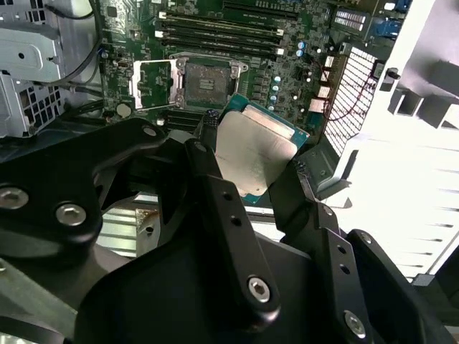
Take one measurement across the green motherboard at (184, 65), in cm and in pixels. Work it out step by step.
Real size ≈ 27.9 cm
Opposite edges: (102, 65), (315, 65)
Apparent size = 315 − 102 = 213 px
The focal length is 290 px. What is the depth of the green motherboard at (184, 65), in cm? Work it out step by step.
Depth = focal length × real size / apparent size = 290 × 27.9 / 213 = 38.0 cm
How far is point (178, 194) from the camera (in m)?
0.106
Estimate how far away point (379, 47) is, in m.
0.259
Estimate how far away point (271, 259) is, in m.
0.081
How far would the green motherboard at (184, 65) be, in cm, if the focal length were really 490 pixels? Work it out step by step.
Depth = focal length × real size / apparent size = 490 × 27.9 / 213 = 64.2 cm
